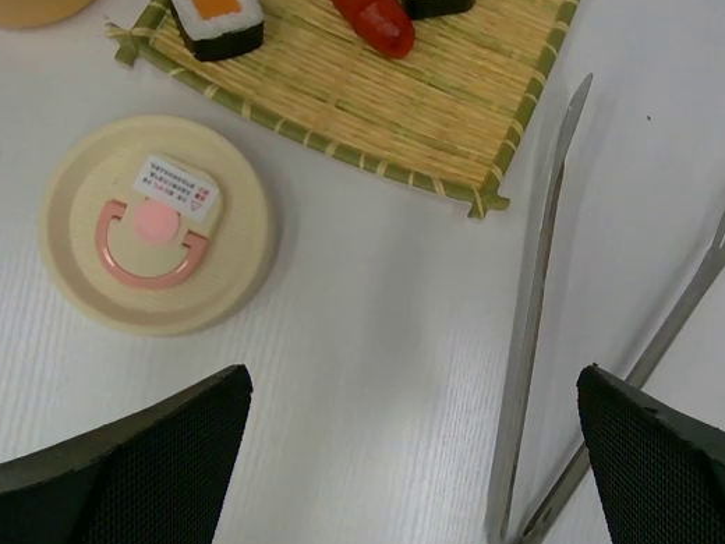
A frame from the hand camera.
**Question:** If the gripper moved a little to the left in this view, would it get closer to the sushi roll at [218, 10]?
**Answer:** Yes

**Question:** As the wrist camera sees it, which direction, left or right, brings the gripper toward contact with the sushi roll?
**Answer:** Left

